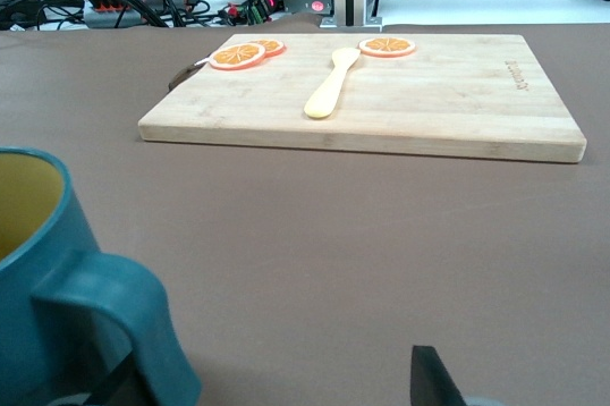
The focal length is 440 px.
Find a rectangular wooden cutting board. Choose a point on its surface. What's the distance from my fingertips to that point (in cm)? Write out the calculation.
Where the fingertips would meet: at (285, 371), depth ~ 16.4 cm
Rectangular wooden cutting board: at (472, 95), depth ~ 35.5 cm
Forward = object depth - fingertip depth = 35.5 - 16.4 = 19.1 cm
Right of the fingertips ~ 13.9 cm
Down from the fingertips ~ -15.1 cm
Straight-line distance = sqrt(forward**2 + right**2 + down**2) = sqrt(19.1**2 + 13.9**2 + (-15.1)**2) = 28.0 cm
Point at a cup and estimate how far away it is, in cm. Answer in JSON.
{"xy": [49, 311], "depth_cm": 11.7}
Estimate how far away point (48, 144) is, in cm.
36.2
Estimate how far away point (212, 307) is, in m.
0.214
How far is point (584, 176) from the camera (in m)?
0.287
